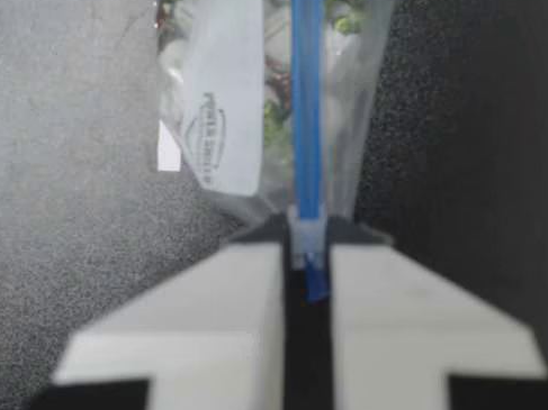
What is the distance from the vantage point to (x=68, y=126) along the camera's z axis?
21.8 cm

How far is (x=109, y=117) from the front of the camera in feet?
0.72

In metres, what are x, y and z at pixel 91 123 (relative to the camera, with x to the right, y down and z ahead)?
(-0.055, -0.025, 0.218)

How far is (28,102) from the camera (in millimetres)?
217

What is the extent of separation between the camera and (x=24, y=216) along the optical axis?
0.724ft

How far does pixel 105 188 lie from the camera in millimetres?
220

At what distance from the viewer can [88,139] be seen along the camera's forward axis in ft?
0.72

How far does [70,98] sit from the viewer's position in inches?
8.56

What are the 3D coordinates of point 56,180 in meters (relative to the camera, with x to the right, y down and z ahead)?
(-0.066, -0.008, 0.220)

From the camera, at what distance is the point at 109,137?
21.9 centimetres

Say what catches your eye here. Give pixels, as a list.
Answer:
- slider [308, 236]
